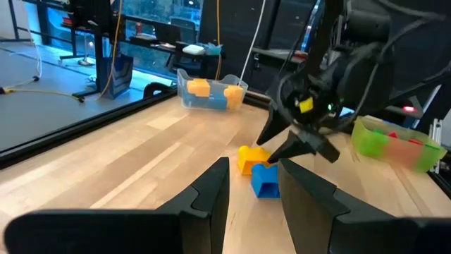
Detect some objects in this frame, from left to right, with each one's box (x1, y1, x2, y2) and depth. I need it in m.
computer monitor: [66, 0, 114, 33]; 2.107 m
computer monitor: [152, 22, 181, 45]; 2.329 m
black office chair: [166, 17, 201, 76]; 2.697 m
clear plastic bin: [178, 68, 248, 110]; 0.651 m
blue plastic block: [183, 92, 209, 107]; 0.627 m
yellow plastic block: [187, 79, 210, 97]; 0.618 m
blue plastic block: [208, 95, 228, 110]; 0.656 m
yellow plastic block: [223, 85, 243, 109]; 0.658 m
blue plastic block: [251, 164, 280, 198]; 0.354 m
yellow plastic block: [299, 97, 314, 113]; 0.344 m
clear plastic bin: [352, 117, 446, 172]; 0.550 m

